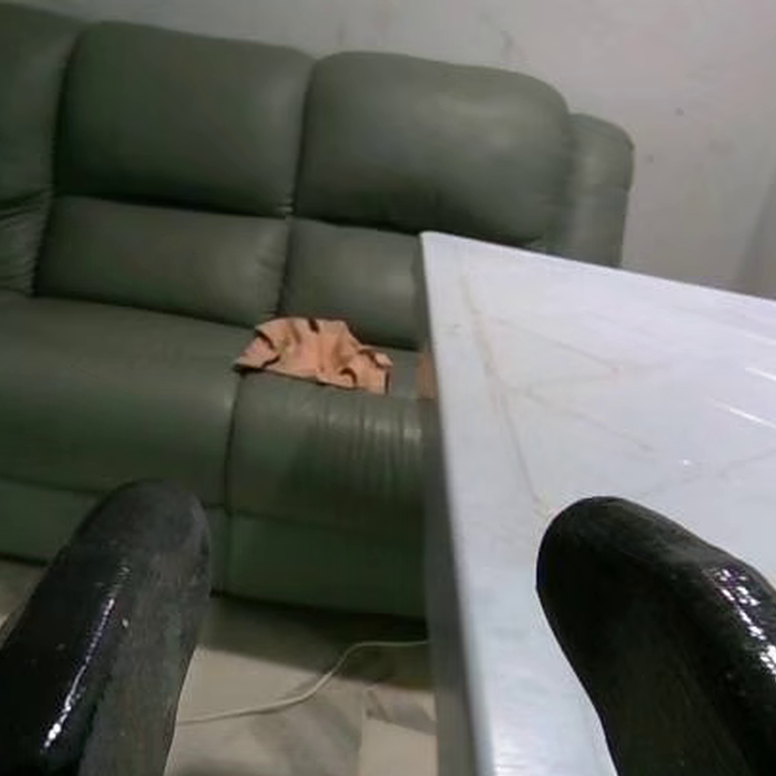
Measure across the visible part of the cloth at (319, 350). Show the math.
Real span: about 23.5 cm
Endpoints: (252, 339), (392, 363)
Apparent span = sqrt((392 - 252)^2 + (363 - 339)^2) = 142 px
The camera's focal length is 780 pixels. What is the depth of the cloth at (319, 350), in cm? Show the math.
Depth = focal length * real span / apparent span = 780 * 23.5 / 142 = 129.1 cm
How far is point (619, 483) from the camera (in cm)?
36.6
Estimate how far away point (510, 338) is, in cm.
56.6
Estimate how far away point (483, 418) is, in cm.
41.0
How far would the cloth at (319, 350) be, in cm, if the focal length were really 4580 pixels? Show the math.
Depth = focal length * real span / apparent span = 4580 * 23.5 / 142 = 758.0 cm
